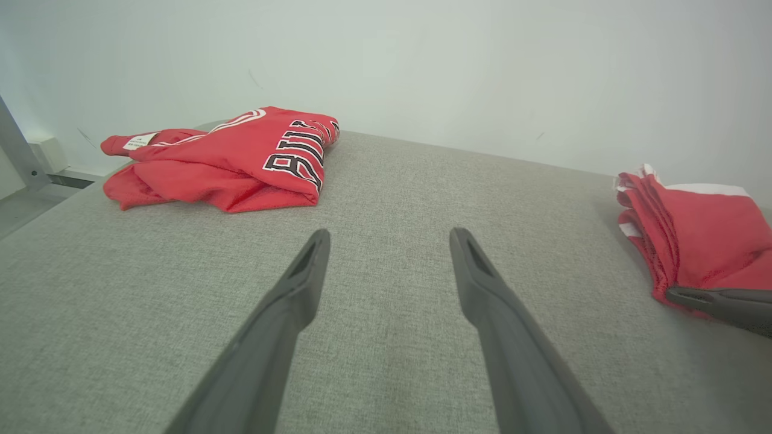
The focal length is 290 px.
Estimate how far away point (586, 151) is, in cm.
58.0
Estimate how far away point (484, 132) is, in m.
0.583
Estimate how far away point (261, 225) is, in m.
0.241
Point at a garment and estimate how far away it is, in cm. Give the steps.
Pixel: (245, 166)
Edge pixels: (118, 171), (323, 153)
Apparent span = √((323 − 118)² + (171 − 153)²) = 206 px
Actual span ≈ 19.0 cm
Depth = focal length × actual span / apparent span = 290 × 19.0 / 206 = 26.7 cm
